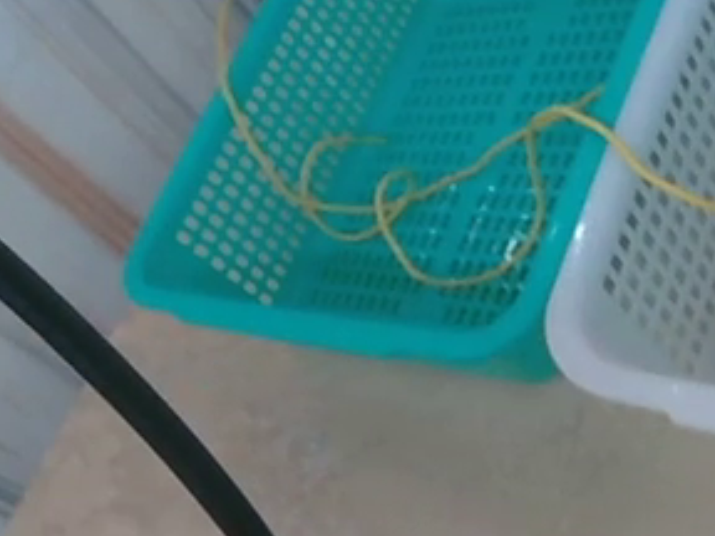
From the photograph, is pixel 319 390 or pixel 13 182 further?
pixel 13 182

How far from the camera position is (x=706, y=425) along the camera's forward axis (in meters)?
0.34

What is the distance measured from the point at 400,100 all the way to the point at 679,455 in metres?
0.32

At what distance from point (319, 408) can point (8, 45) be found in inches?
13.74

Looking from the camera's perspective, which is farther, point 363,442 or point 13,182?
point 13,182

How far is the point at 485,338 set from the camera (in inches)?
15.88

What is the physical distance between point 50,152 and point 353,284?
277 mm

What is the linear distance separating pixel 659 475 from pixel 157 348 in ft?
1.18

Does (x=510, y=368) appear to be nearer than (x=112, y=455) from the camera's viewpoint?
Yes

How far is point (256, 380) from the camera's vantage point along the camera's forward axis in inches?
23.84

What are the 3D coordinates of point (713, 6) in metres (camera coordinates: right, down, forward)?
(0.160, -0.117, 0.460)

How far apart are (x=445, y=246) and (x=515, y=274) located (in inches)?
2.10

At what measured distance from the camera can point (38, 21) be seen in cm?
71.2

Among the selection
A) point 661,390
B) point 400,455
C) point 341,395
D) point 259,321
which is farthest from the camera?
point 341,395

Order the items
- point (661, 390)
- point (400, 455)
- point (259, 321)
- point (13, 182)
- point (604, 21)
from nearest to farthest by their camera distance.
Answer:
point (661, 390)
point (259, 321)
point (400, 455)
point (604, 21)
point (13, 182)

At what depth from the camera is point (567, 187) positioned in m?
0.42

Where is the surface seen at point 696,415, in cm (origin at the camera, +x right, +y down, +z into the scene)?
(11.9, 5.2, 34.2)

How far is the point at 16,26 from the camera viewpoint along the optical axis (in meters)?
0.70

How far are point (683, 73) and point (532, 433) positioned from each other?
7.16 inches

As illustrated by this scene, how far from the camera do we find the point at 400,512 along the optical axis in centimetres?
50.1

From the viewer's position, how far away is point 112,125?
2.524ft

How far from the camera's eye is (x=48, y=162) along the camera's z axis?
2.390ft

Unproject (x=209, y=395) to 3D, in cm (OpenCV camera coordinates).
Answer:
(-9.5, 8.2, 61.9)
